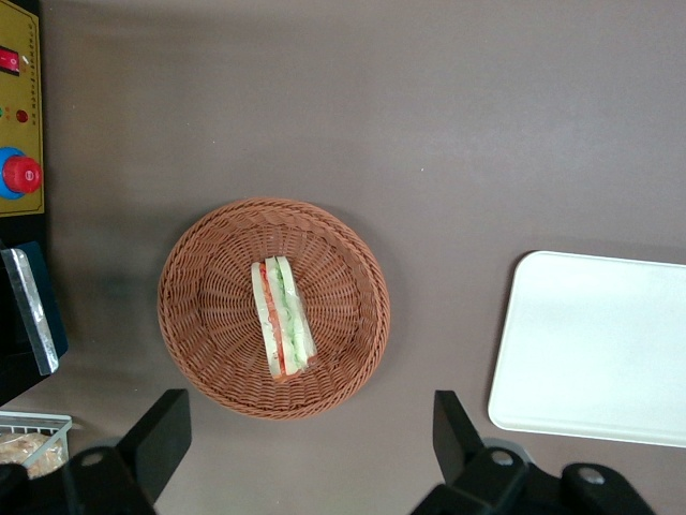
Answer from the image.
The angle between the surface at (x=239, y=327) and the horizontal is 1°.
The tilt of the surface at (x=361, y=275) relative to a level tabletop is 61°.
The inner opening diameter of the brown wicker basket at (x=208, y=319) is 27.4 centimeters.
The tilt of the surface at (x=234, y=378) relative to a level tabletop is 54°.
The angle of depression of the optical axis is 78°.
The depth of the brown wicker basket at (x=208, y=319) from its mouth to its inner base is 4.7 centimeters.
